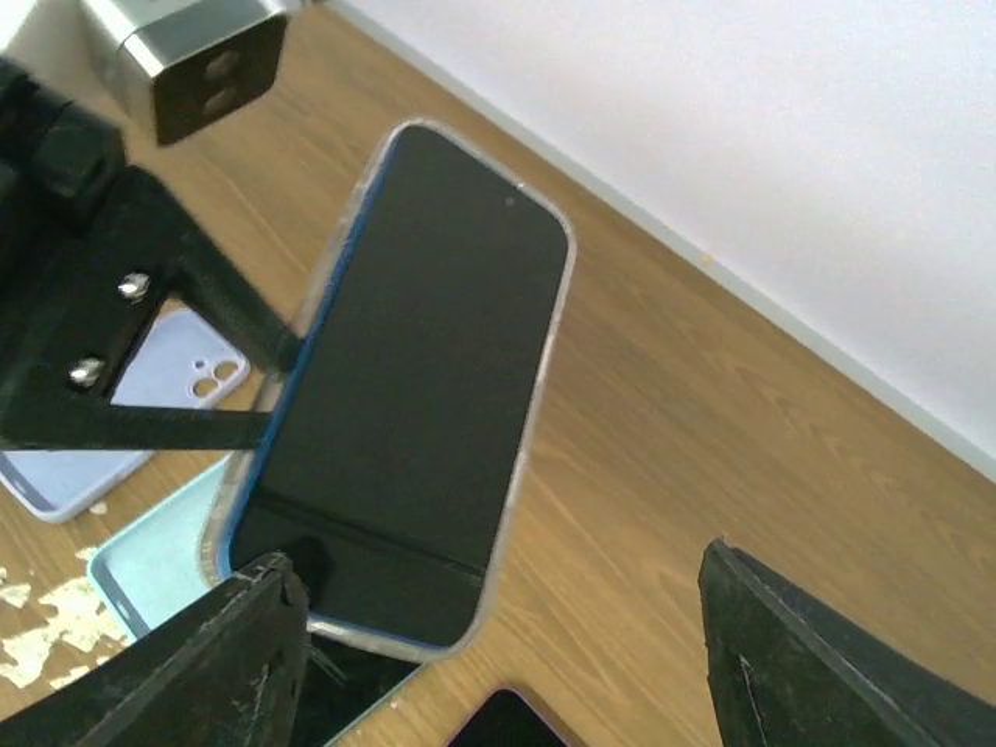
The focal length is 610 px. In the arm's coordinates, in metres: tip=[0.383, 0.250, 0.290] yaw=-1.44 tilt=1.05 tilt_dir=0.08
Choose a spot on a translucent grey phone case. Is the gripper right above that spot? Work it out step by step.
Translucent grey phone case: at (378, 645)
Where the gripper would land: (459, 722)
Gap right in the image ≈ -0.026 m
Gap up in the image ≈ 0.002 m
Image right, in the arm's axes = (cos(yaw), sin(yaw)) = (cos(-1.44), sin(-1.44)) = (0.130, -0.991)
Image up, in the arm's axes = (-sin(yaw), cos(yaw)) = (0.991, 0.130)
Move = gap right * image right + gap up * image up = -0.026 * (0.130, -0.991) + 0.002 * (0.991, 0.130) = (-0.001, 0.026) m
Target = tip + move = (0.383, 0.250) + (-0.001, 0.026) = (0.382, 0.276) m
Distance to move = sqrt((-0.001)^2 + 0.026^2) = 0.026 m
Lined up (within 0.02 m)? 0.026 >= 0.02, so no
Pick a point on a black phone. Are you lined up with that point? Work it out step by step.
Black phone: at (506, 722)
Where the gripper would land: (459, 722)
Gap right in the image ≈ 0.024 m
Gap up in the image ≈ -0.001 m
Image right, in the arm's axes = (cos(yaw), sin(yaw)) = (cos(-1.44), sin(-1.44)) = (0.130, -0.991)
Image up, in the arm's axes = (-sin(yaw), cos(yaw)) = (0.991, 0.130)
Move = gap right * image right + gap up * image up = 0.024 * (0.130, -0.991) + (-0.001) * (0.991, 0.130) = (0.002, -0.024) m
Target = tip + move = (0.383, 0.250) + (0.002, -0.024) = (0.385, 0.226) m
Distance to move = sqrt(0.002^2 + (-0.024)^2) = 0.024 m
Lined up (within 0.02 m)? 0.024 >= 0.02, so no
